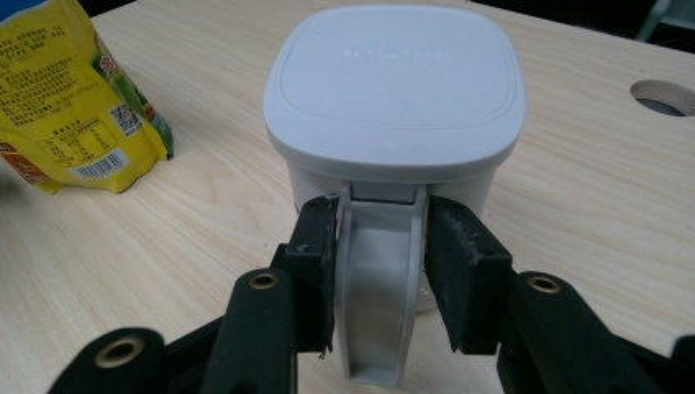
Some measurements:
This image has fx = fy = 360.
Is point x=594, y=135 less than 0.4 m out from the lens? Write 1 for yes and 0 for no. 1
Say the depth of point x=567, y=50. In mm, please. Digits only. 327
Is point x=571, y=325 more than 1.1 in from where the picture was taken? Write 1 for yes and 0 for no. 1
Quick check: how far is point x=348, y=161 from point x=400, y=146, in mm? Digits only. 13
